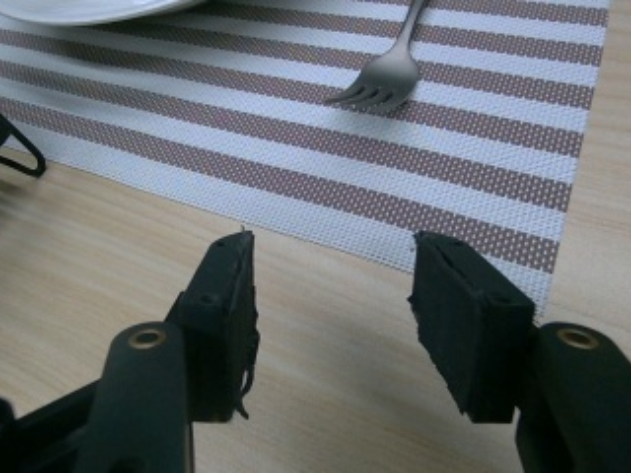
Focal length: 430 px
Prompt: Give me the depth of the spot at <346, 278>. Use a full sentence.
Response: The spot at <346, 278> appears at a camera distance of 5.5 inches.

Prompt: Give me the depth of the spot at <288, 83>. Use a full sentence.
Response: The spot at <288, 83> appears at a camera distance of 7.3 inches.

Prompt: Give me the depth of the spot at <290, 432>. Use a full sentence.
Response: The spot at <290, 432> appears at a camera distance of 4.8 inches.

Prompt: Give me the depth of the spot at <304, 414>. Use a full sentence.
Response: The spot at <304, 414> appears at a camera distance of 4.8 inches.

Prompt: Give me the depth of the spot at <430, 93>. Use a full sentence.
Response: The spot at <430, 93> appears at a camera distance of 6.8 inches.

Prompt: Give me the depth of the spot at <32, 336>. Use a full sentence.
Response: The spot at <32, 336> appears at a camera distance of 5.8 inches.

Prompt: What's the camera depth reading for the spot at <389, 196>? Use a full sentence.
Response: The depth at the spot at <389, 196> is 6.0 inches.

